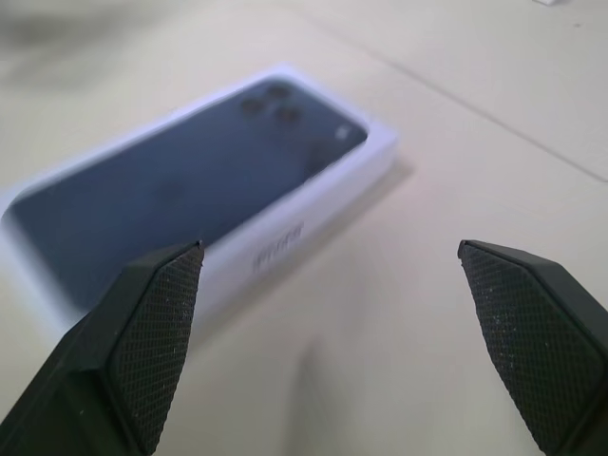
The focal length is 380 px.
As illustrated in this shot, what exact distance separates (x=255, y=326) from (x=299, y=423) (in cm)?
4.0

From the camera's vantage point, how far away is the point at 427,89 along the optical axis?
0.27m

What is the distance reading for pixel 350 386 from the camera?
0.14 m

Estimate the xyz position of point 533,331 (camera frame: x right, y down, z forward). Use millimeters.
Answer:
(44, 20, 71)

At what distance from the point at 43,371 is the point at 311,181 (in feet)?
0.43

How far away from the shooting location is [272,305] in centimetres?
15.9

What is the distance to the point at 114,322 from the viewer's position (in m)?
0.06

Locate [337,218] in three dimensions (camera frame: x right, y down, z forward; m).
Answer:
(0.019, -0.004, 0.189)

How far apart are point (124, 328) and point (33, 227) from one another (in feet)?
0.38

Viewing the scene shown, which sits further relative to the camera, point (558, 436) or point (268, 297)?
point (268, 297)

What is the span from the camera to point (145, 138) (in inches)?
7.19

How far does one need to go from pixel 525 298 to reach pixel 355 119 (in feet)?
0.49

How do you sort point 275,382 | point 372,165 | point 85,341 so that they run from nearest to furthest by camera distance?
point 85,341
point 275,382
point 372,165

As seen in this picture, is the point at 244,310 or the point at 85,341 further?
the point at 244,310

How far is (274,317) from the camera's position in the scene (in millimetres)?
156

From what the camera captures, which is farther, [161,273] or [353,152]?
[353,152]

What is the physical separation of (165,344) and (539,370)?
0.07 metres

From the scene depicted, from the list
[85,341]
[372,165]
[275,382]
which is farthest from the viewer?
[372,165]

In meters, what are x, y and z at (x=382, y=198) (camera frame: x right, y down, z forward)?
(0.044, -0.016, 0.198)

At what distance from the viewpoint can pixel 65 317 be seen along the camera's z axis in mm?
125

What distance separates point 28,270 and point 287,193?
10.4 cm

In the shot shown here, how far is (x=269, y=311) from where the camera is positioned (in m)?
0.16

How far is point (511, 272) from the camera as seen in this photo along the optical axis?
7.9cm
